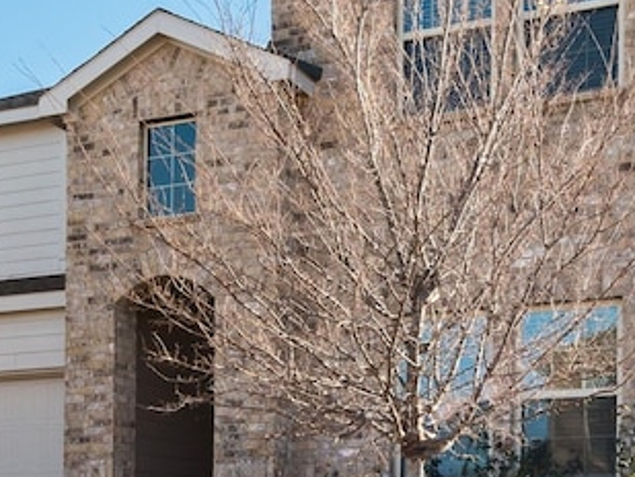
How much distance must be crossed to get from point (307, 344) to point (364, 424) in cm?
66

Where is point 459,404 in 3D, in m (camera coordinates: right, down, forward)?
(0.89, 1.03, 8.79)

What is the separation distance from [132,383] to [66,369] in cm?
73

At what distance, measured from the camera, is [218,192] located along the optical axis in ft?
33.5

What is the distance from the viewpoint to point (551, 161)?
29.6 feet

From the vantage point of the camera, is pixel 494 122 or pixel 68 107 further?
pixel 68 107

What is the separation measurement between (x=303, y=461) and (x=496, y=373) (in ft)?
19.2

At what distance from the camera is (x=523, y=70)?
878 centimetres

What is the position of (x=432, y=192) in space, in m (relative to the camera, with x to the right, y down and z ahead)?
(0.73, -0.29, 8.81)

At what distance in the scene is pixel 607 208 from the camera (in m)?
8.79

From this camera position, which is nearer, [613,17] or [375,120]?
[375,120]

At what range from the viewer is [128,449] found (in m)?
15.0

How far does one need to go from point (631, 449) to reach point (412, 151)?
16.5 ft

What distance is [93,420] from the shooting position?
14.8 meters

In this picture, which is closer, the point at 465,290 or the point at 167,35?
the point at 465,290

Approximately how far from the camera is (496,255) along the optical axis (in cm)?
856

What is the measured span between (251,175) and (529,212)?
2703mm

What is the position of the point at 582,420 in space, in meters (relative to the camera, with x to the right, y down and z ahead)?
(2.49, 1.71, 13.26)

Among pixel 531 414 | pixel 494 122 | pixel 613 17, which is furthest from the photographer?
pixel 613 17

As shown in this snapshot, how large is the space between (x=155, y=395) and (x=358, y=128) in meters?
7.54

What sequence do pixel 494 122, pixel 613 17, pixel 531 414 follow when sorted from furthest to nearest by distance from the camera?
pixel 613 17
pixel 531 414
pixel 494 122

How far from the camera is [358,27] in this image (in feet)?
29.3

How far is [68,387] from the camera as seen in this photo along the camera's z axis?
15016 mm
